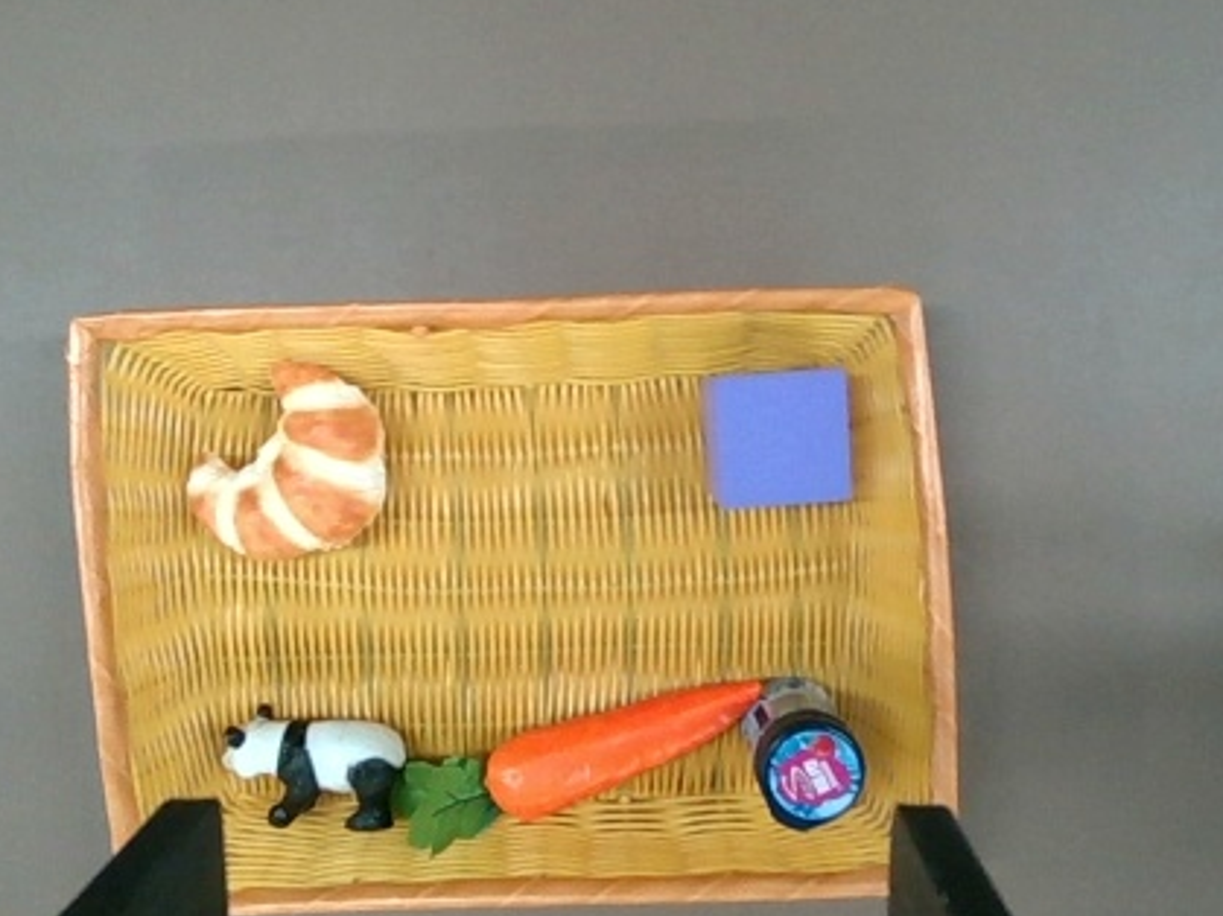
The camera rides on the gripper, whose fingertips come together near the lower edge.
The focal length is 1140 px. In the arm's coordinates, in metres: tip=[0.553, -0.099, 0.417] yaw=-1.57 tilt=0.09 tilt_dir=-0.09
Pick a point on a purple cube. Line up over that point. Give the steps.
Purple cube: pixel (777, 430)
Spot straight below the gripper: (604, 570)
Error right in the picture ≈ 0.081 m
Error up in the picture ≈ 0.070 m
Picture right, in the arm's axes = (cos(yaw), sin(yaw)) = (cos(-1.57), sin(-1.57)) = (0.001, -1.000)
Picture up, in the arm's axes = (-sin(yaw), cos(yaw)) = (1.000, 0.001)
Move = error right * picture right + error up * picture up = 0.081 * (0.001, -1.000) + 0.070 * (1.000, 0.001) = (0.070, -0.081) m
Goal = tip + move = (0.553, -0.099) + (0.070, -0.081) = (0.623, -0.180) m
Length of the move = sqrt(0.070^2 + (-0.081)^2) = 0.107 m
Lined up already (within 0.02 m)? 0.107 >= 0.02, so no
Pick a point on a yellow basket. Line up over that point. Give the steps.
Yellow basket: pixel (550, 570)
Spot straight below the gripper: (604, 570)
Error right in the picture ≈ -0.028 m
Error up in the picture ≈ 0.001 m
Picture right, in the arm's axes = (cos(yaw), sin(yaw)) = (cos(-1.57), sin(-1.57)) = (0.001, -1.000)
Picture up, in the arm's axes = (-sin(yaw), cos(yaw)) = (1.000, 0.001)
Move = error right * picture right + error up * picture up = -0.028 * (0.001, -1.000) + 0.001 * (1.000, 0.001) = (0.001, 0.028) m
Goal = tip + move = (0.553, -0.099) + (0.001, 0.028) = (0.554, -0.071) m
Length of the move = sqrt(0.001^2 + 0.028^2) = 0.028 m
Lined up already (within 0.02 m)? 0.028 >= 0.02, so no
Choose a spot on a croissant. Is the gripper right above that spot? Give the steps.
Croissant: pixel (310, 491)
Spot straight below the gripper: (604, 570)
Error right in the picture ≈ -0.135 m
Error up in the picture ≈ 0.045 m
Picture right, in the arm's axes = (cos(yaw), sin(yaw)) = (cos(-1.57), sin(-1.57)) = (0.001, -1.000)
Picture up, in the arm's axes = (-sin(yaw), cos(yaw)) = (1.000, 0.001)
Move = error right * picture right + error up * picture up = -0.135 * (0.001, -1.000) + 0.045 * (1.000, 0.001) = (0.045, 0.135) m
Goal = tip + move = (0.553, -0.099) + (0.045, 0.135) = (0.598, 0.036) m
Length of the move = sqrt(0.045^2 + 0.135^2) = 0.142 m
Lined up (within 0.02 m)? 0.142 >= 0.02, so no
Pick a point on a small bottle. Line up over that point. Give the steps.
Small bottle: pixel (809, 765)
Spot straight below the gripper: (604, 570)
Error right in the picture ≈ 0.090 m
Error up in the picture ≈ -0.078 m
Picture right, in the arm's axes = (cos(yaw), sin(yaw)) = (cos(-1.57), sin(-1.57)) = (0.001, -1.000)
Picture up, in the arm's axes = (-sin(yaw), cos(yaw)) = (1.000, 0.001)
Move = error right * picture right + error up * picture up = 0.090 * (0.001, -1.000) + (-0.078) * (1.000, 0.001) = (-0.078, -0.090) m
Goal = tip + move = (0.553, -0.099) + (-0.078, -0.090) = (0.475, -0.189) m
Length of the move = sqrt((-0.078)^2 + (-0.090)^2) = 0.119 m
Lined up already (within 0.02 m)? 0.119 >= 0.02, so no
